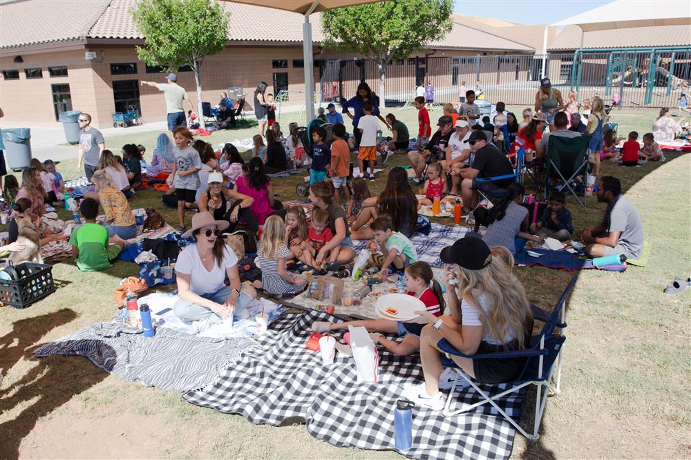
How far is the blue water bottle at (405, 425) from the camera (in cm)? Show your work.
Edges: (404, 398), (402, 452)
Real size ≈ 34.4 cm
Size in the image = √((404 − 402)² + (452 − 398)²) = 54 px
Focal length ≈ 540 px
Distance = focal length × real size ÷ size in the image = 540 × 34.4 ÷ 54 = 344.0 cm
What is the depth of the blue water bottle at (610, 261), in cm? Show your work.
Edges: (591, 263), (625, 259)
Real size ≈ 40.3 cm
Size in the image = √((625 − 591)² + (263 − 259)²) = 34 px
Distance = focal length × real size ÷ size in the image = 540 × 40.3 ÷ 34 = 640.1 cm
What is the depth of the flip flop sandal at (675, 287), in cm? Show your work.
Edges: (663, 290), (689, 281)
Real size ≈ 28.8 cm
Size in the image = √((689 − 663)² + (290 − 281)²) = 28 px
Distance = focal length × real size ÷ size in the image = 540 × 28.8 ÷ 28 = 555.4 cm
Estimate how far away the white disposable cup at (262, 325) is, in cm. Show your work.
Edges: (261, 312), (262, 335)
Real size ≈ 21.4 cm
Size in the image = √((262 − 261)² + (335 − 312)²) = 23 px
Distance = focal length × real size ÷ size in the image = 540 × 21.4 ÷ 23 = 502.4 cm
